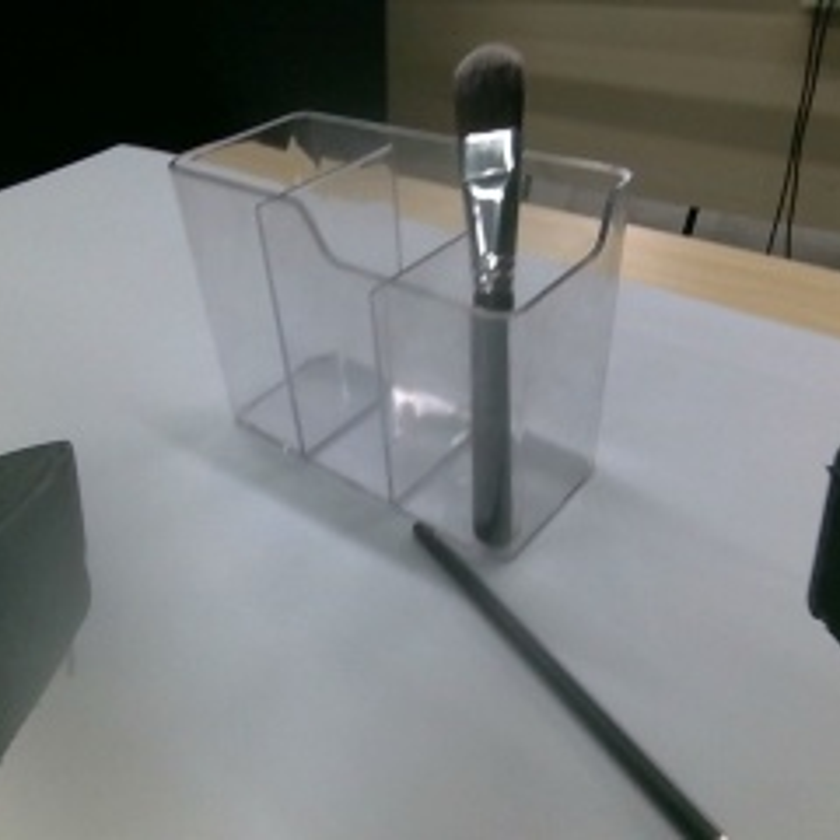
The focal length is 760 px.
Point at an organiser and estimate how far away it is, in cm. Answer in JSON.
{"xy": [355, 400], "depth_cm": 22.9}
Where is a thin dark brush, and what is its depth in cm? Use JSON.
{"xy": [488, 71], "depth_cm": 21.0}
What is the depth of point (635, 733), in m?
0.180
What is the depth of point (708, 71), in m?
1.244
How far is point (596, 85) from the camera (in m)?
1.370
